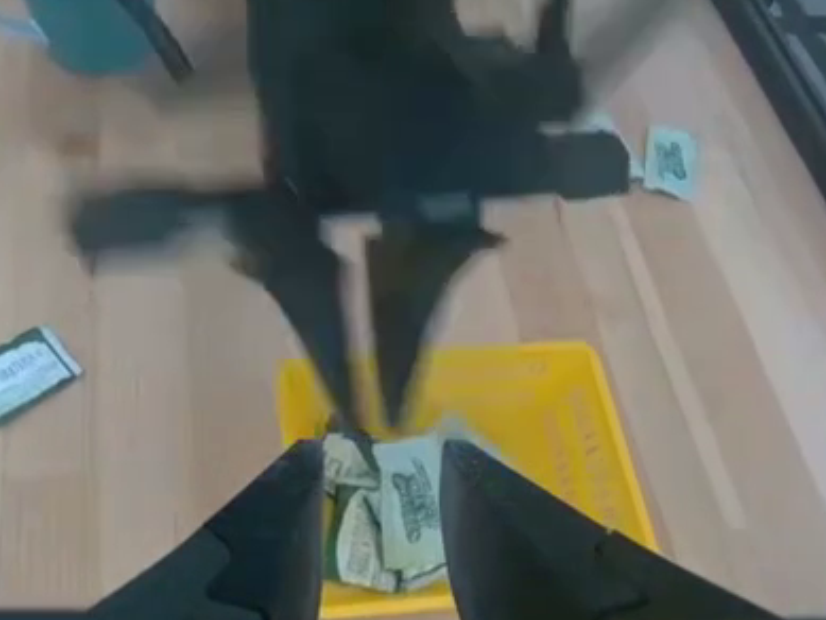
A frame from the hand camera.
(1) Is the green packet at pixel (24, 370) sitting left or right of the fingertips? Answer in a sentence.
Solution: In the photo, the green packet at pixel (24, 370) is found to the left of the gripper.
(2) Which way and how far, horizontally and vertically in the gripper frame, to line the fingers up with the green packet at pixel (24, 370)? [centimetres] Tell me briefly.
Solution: Move the gripper 16.3cm to the left and 7.3cm down.
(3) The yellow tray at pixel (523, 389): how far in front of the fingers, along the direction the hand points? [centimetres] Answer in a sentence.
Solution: To be level with the yellow tray at pixel (523, 389), the gripper must still advance 22.7cm.
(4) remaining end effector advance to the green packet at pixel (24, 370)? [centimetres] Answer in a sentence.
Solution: The approach depth from the fingertips to the green packet at pixel (24, 370) is about 23.9cm.
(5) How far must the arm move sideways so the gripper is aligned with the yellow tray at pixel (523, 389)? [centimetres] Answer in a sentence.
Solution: The lateral offset of the yellow tray at pixel (523, 389) from the gripper fingertips is 9.6cm to the right.
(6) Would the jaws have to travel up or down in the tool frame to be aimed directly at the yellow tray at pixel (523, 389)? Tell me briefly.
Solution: The gripper should go down.
